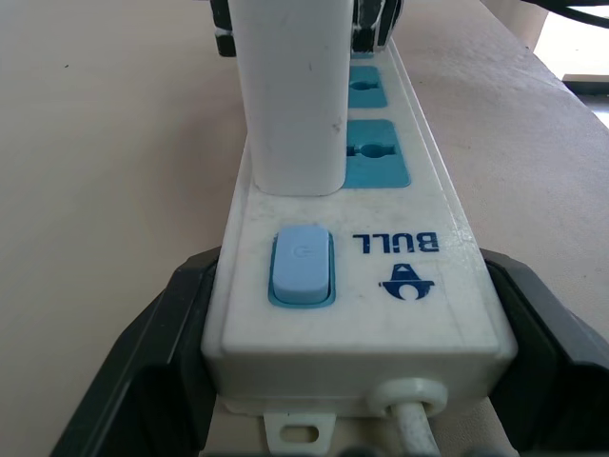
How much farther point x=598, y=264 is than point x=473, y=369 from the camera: 5 cm.
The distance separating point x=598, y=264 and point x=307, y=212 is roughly 10 cm.
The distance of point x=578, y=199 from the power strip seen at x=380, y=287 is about 11 cm.
